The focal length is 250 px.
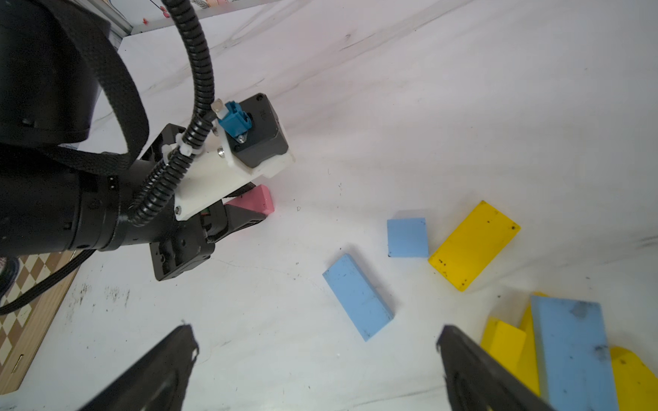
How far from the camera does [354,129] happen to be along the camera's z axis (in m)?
0.268

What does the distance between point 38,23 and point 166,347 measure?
122 millimetres

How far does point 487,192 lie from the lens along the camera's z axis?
0.215 m

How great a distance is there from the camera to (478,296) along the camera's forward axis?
7.88 inches

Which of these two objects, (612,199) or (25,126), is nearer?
(25,126)

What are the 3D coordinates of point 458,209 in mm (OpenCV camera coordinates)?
(108, 2, 219)

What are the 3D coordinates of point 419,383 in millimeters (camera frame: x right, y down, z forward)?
(67, 125, 198)

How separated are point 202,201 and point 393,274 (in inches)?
6.38

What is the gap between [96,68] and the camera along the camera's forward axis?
9.9 centimetres

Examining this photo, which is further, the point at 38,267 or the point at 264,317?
the point at 38,267

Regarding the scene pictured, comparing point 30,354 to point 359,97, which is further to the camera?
point 30,354

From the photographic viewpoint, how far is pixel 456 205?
0.721 ft

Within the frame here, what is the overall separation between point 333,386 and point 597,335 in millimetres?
176

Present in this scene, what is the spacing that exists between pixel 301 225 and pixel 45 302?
40.1 centimetres

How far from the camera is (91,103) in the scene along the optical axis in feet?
0.365

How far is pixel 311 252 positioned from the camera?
0.819ft

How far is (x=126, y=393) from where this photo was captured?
6.3 centimetres

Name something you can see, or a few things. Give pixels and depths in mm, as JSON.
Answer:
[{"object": "light blue brick", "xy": [358, 296], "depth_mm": 213}, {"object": "yellow brick", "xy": [473, 244], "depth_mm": 195}]
